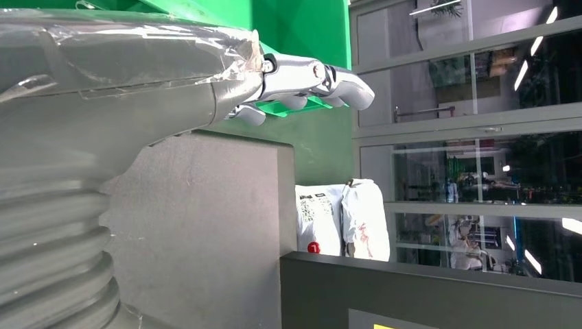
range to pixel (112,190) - 20.2 cm.
